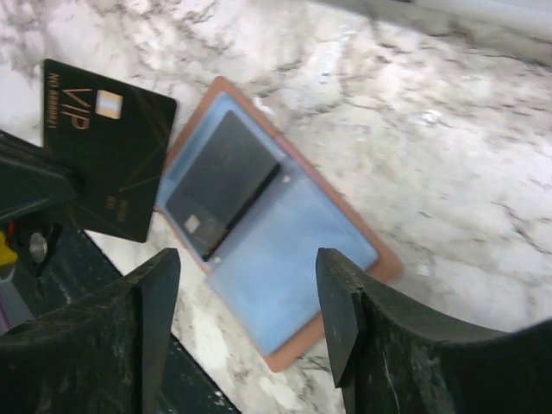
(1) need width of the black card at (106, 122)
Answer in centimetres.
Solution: The breadth of the black card at (106, 122) is about 5.2 cm.
